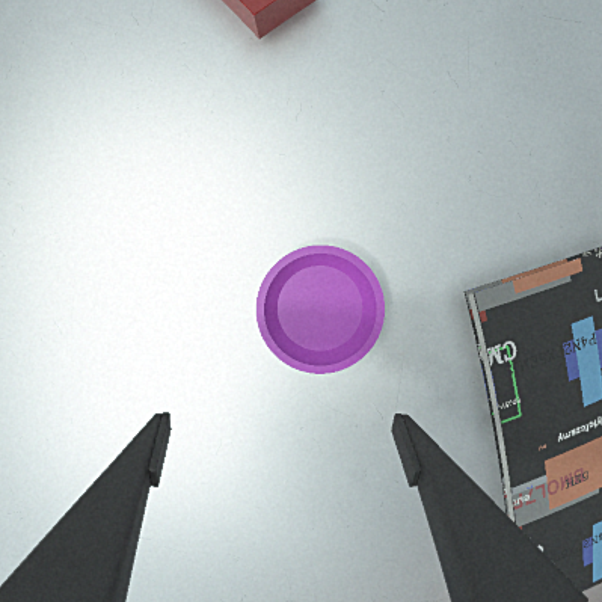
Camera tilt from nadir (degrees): 4
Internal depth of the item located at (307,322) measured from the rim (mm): 9
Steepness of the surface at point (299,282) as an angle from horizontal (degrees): 1
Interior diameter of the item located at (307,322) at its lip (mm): 53
